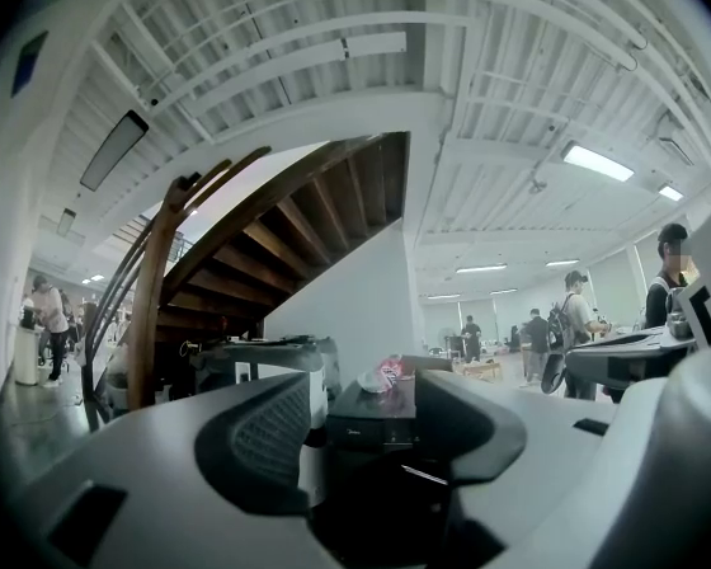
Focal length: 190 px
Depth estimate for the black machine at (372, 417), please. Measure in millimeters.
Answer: 652 mm
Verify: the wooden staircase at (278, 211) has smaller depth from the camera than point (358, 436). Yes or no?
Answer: No
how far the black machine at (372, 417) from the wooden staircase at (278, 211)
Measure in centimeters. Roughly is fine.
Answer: 136 cm
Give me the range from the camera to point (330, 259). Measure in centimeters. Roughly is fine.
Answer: 241 cm
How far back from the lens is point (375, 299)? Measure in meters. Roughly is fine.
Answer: 2.34 m
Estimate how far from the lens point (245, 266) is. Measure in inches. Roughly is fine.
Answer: 61 in
